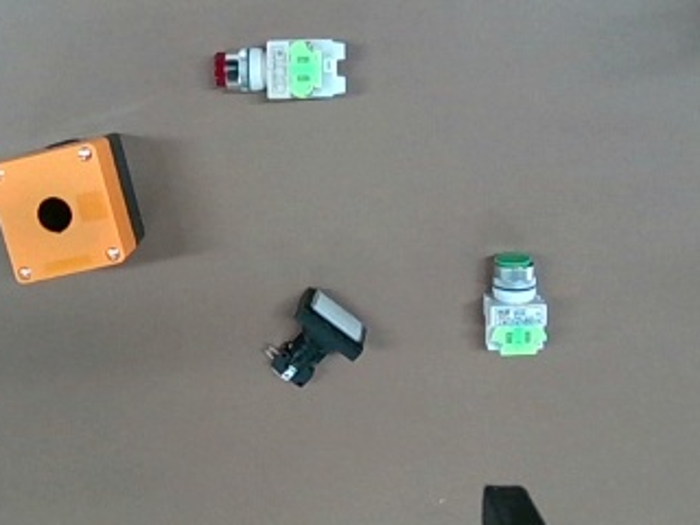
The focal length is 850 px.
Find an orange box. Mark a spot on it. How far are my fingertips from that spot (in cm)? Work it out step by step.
Where the fingertips would meet: at (237, 505), depth ≈ 16.4 cm
Orange box: at (62, 197), depth ≈ 51.4 cm
Forward = object depth − fingertip depth = 51.4 − 16.4 = 35.0 cm
Right of the fingertips ≈ -12.8 cm
Down from the fingertips ≈ -5.4 cm
Total distance = √(forward² + right² + down²) = √(35.0² + (-12.8)² + (-5.4)²) = 37.7 cm
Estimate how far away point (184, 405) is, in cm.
60.3
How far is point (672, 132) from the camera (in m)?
0.556
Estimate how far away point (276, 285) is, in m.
0.585
